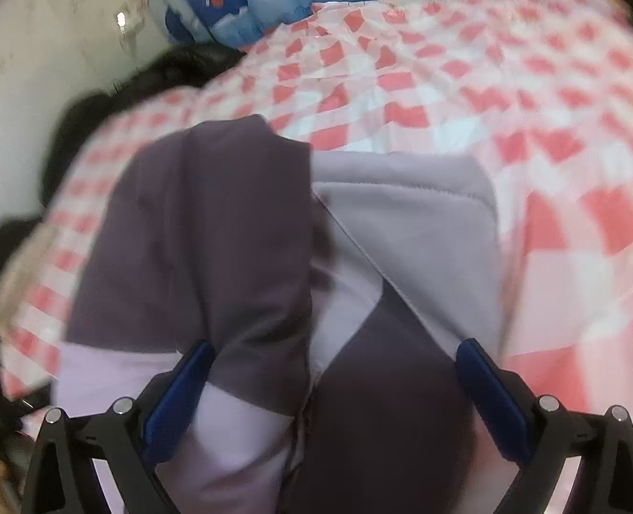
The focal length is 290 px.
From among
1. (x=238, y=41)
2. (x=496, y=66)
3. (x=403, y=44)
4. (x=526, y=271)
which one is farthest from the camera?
(x=238, y=41)

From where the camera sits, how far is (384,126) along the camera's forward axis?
0.331 m

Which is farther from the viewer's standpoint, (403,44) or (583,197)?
(403,44)

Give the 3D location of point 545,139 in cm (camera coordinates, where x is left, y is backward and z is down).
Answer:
(-23.6, -21.9, -12.6)

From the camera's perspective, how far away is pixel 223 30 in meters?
0.776

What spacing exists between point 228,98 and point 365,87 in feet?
1.337

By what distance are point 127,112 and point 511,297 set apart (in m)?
1.062

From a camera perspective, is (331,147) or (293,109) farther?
(293,109)

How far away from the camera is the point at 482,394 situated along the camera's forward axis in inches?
3.25

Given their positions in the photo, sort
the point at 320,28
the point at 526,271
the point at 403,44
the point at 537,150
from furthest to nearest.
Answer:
the point at 320,28 > the point at 403,44 > the point at 537,150 > the point at 526,271

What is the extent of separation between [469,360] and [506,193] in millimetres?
178

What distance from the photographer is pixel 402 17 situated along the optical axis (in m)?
0.513

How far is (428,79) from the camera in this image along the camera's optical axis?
356mm

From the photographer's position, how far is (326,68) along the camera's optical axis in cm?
53.0

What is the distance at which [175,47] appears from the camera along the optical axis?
0.743 meters

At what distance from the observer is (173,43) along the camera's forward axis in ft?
2.634

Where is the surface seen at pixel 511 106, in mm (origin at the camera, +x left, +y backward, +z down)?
(-231, -263, -185)

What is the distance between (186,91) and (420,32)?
72.1 centimetres

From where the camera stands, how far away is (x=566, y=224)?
0.169 meters

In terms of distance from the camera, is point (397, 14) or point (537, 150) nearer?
point (537, 150)

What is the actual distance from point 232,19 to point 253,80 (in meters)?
0.447

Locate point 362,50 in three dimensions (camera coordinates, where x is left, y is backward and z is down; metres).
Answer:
(-0.088, -0.503, -0.437)

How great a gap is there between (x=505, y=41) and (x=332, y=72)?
1.157ft
